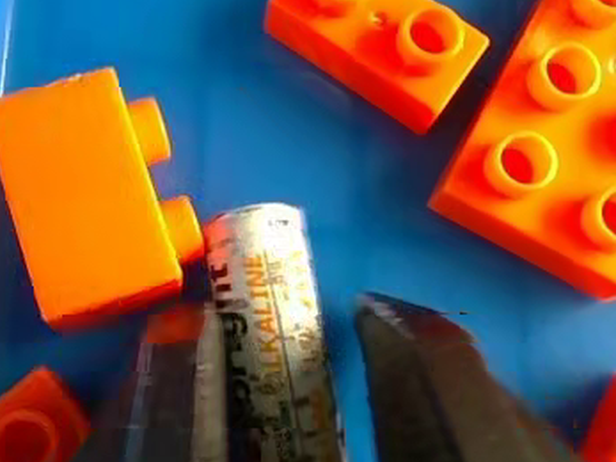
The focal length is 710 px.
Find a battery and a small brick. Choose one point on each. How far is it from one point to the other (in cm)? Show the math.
Battery: at (281, 382), depth ≈ 9.4 cm
Small brick: at (82, 199), depth ≈ 9.2 cm
Difference in the image plane ≈ 3.6 cm
Depth difference = 9.4 - 9.2 = 0.2 cm
Straight-line distance = √(difference in the image plane² + depth difference²) = √(3.6² + 0.2²) = 3.6 cm
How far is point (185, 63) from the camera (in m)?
0.12
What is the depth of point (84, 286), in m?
0.09
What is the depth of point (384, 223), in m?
0.11
